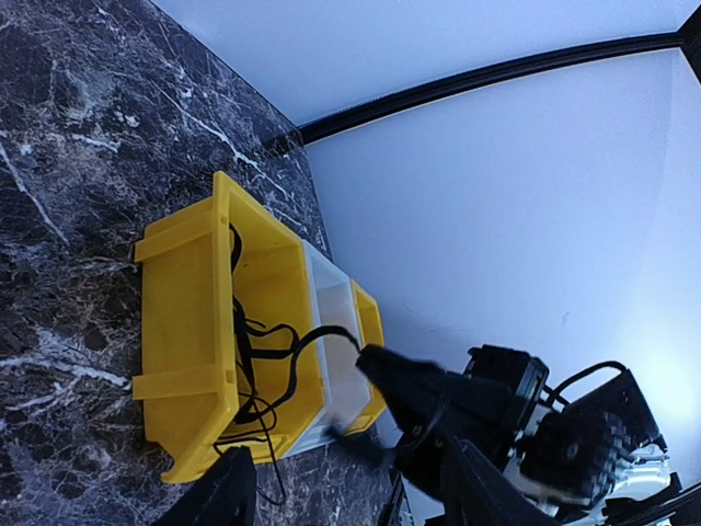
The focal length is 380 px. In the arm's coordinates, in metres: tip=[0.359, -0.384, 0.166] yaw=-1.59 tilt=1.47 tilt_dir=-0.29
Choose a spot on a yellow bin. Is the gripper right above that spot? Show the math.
Yellow bin: pixel (181, 318)
Where the gripper would land: (61, 466)
Offset right in the image ≈ 0.012 m
Offset up in the image ≈ 0.098 m
Image right, in the arm's axes = (cos(yaw), sin(yaw)) = (cos(-1.59), sin(-1.59)) = (-0.019, -1.000)
Image up, in the arm's axes = (-sin(yaw), cos(yaw)) = (1.000, -0.019)
Move = offset right × image right + offset up × image up = 0.012 × (-0.019, -1.000) + 0.098 × (1.000, -0.019) = (0.098, -0.014) m
Target = tip + move = (0.359, -0.384) + (0.098, -0.014) = (0.457, -0.398) m
Distance to move = √(0.098² + (-0.014)²) = 0.099 m
Lined up (within 0.02 m)? 0.099 ≥ 0.02, so no
